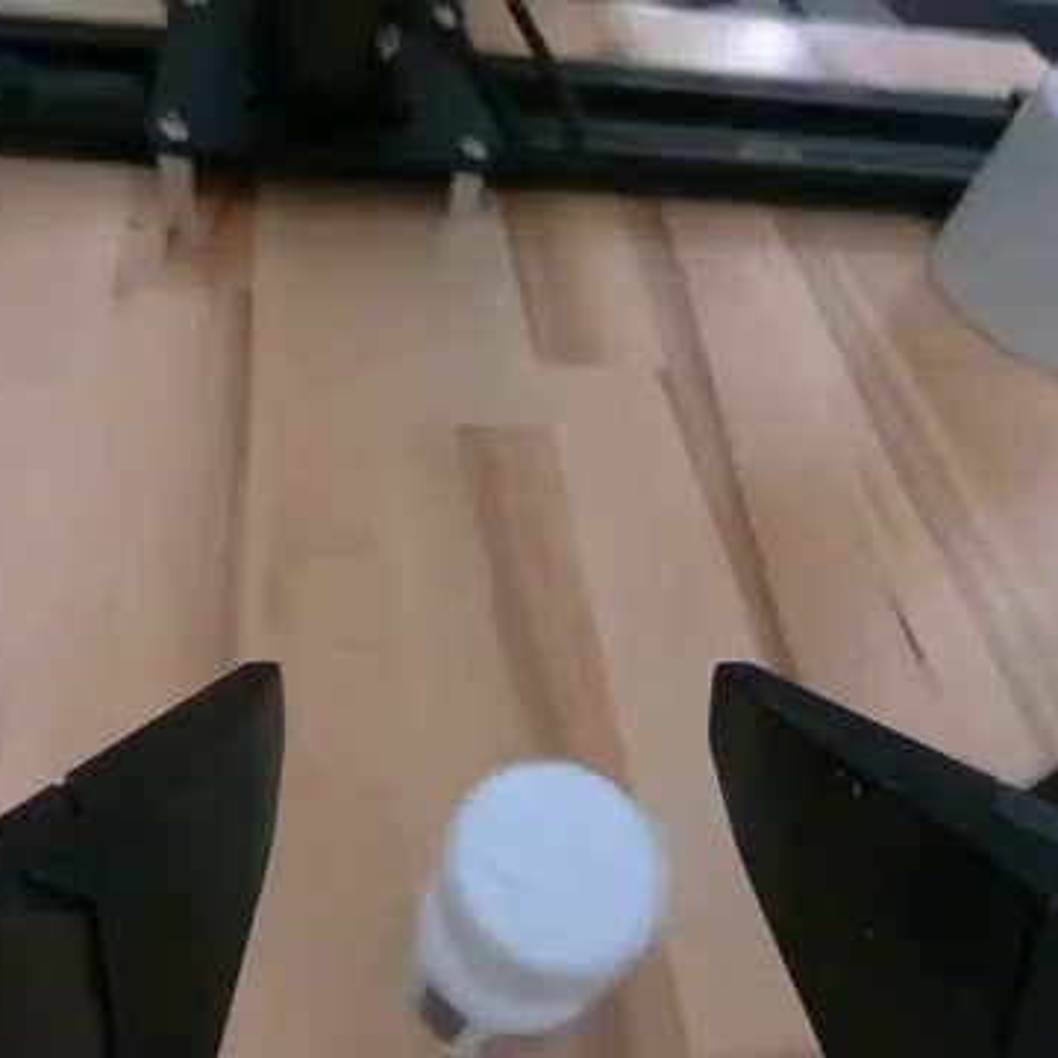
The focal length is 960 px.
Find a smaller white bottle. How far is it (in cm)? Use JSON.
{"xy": [548, 897], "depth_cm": 13.9}
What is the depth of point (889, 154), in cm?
40.1
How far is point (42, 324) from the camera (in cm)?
29.6
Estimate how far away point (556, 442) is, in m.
0.292
